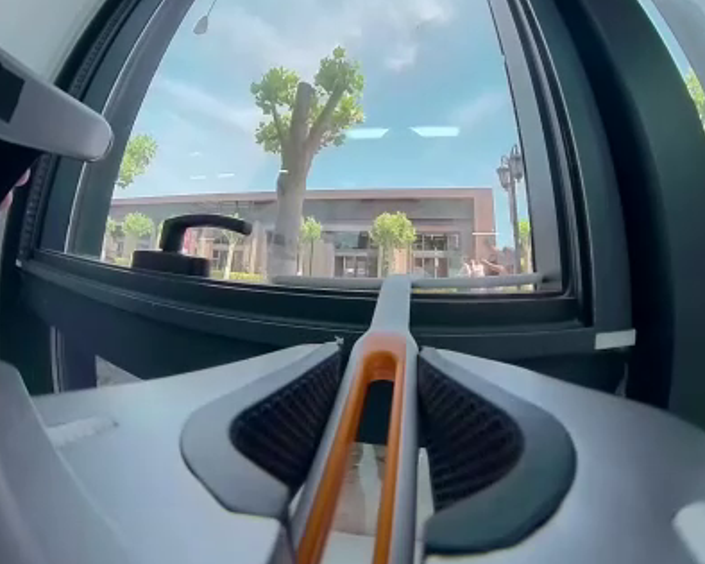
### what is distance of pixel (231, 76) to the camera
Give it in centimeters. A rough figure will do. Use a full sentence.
From the lens, pixel (231, 76) is about 34 cm away.

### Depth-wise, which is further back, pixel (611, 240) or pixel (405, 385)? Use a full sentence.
When pixel (611, 240) and pixel (405, 385) are compared by camera distance, the farther is pixel (611, 240).

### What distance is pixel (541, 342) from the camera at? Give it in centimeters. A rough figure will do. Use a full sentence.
The z-distance from the camera to pixel (541, 342) is 15 cm.

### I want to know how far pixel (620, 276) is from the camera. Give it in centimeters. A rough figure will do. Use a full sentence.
The distance between the lens and pixel (620, 276) is 13 cm.

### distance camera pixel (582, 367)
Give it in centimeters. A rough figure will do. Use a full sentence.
Pixel (582, 367) is at a depth of 15 cm.

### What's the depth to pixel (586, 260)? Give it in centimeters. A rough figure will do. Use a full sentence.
Pixel (586, 260) sits 15 cm from the camera.

